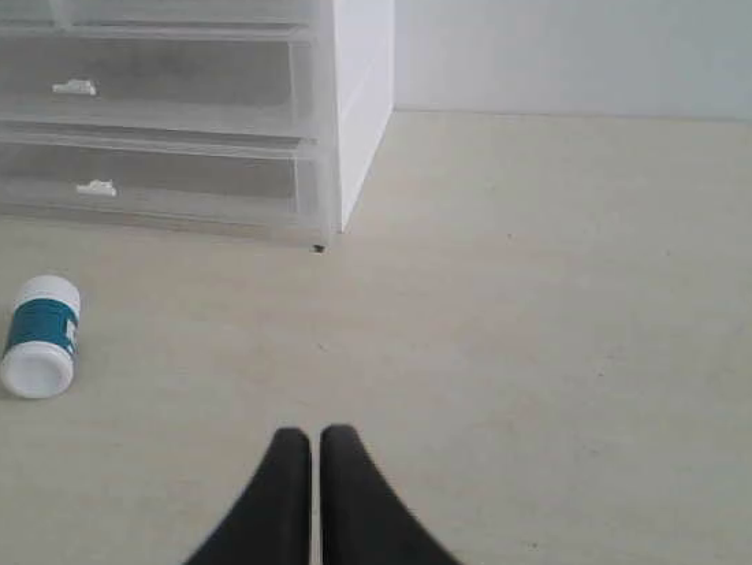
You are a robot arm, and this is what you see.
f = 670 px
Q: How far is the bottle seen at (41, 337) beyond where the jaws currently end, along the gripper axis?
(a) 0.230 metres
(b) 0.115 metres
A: a
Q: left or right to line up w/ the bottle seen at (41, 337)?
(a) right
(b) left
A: b
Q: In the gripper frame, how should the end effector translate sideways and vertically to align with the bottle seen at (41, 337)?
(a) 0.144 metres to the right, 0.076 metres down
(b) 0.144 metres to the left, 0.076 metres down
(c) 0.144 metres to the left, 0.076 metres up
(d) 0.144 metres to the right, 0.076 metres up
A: b
